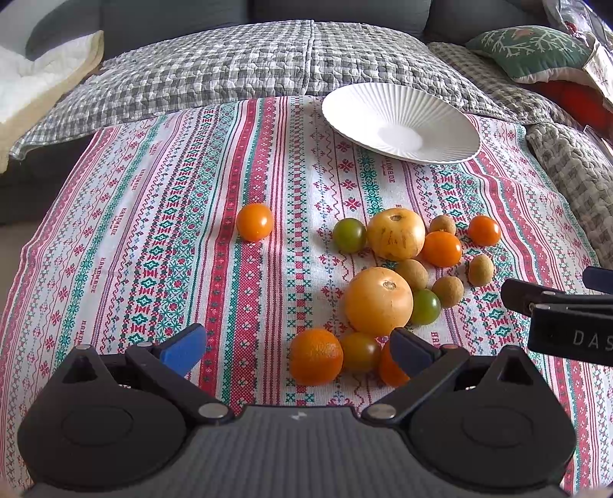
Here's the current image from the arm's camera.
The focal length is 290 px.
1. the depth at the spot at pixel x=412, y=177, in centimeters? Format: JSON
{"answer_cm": 28.5}
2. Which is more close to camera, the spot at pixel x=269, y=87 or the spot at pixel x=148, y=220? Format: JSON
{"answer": "spot at pixel x=148, y=220"}
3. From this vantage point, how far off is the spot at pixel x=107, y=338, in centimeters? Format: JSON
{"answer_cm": 20.0}
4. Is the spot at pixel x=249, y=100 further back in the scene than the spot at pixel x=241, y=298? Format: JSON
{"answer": true}
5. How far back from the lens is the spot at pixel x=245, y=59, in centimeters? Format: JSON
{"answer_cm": 38.1}
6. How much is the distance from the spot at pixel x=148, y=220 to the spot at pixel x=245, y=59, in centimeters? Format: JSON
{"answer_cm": 32.0}
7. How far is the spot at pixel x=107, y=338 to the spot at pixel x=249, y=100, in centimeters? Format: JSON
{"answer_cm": 37.9}
